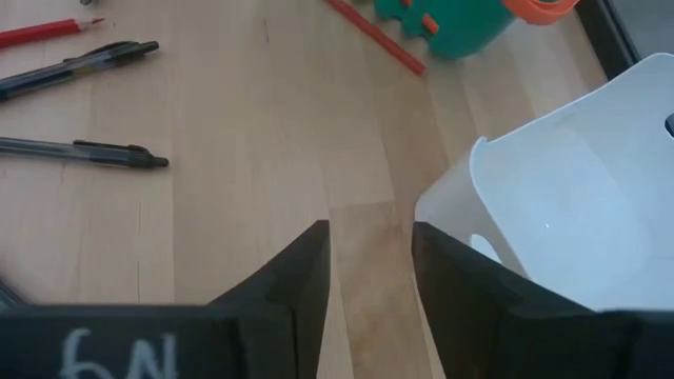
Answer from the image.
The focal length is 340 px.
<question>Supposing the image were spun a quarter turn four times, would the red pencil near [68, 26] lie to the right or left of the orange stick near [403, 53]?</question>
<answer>left</answer>
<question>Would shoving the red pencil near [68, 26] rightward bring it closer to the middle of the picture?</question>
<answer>yes</answer>
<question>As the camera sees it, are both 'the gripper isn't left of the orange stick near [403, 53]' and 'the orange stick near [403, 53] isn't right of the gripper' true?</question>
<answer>no</answer>
